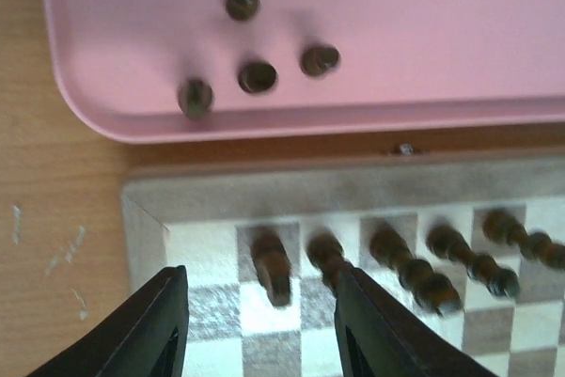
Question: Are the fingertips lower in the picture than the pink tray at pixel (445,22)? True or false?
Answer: True.

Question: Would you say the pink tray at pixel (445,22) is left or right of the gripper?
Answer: Right.

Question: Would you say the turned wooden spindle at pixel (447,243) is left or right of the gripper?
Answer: Right.

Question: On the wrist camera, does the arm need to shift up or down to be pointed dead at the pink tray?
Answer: Up.

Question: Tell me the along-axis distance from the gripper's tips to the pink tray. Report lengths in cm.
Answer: 13.1cm.

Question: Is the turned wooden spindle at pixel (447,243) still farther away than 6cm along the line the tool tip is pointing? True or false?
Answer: True.

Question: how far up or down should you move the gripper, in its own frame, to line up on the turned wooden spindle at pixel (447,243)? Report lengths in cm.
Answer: Down by 4.1cm.

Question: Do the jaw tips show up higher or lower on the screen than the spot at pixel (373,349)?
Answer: Higher.

